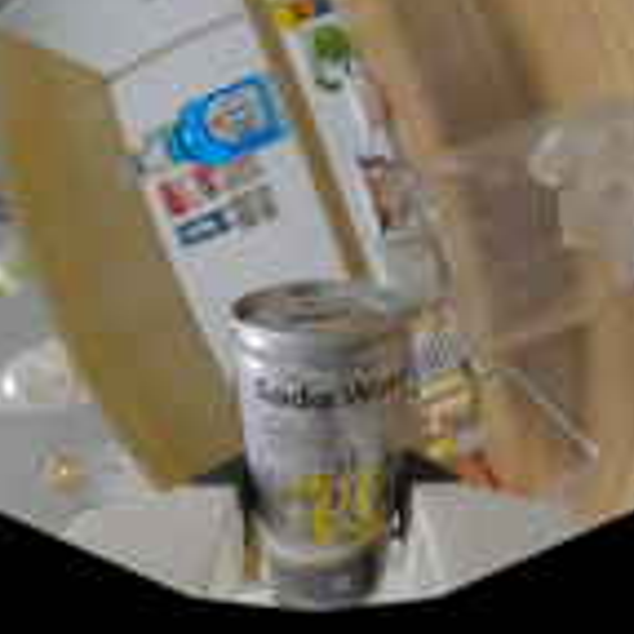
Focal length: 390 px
Q: how far away is the point at [614, 241] from the can at [321, 432]
Roughly is fine.
A: 4 inches
Q: How far away does the white panel at [299, 232] sit from the point where this was shot? Roughly is fine.
A: 78 inches
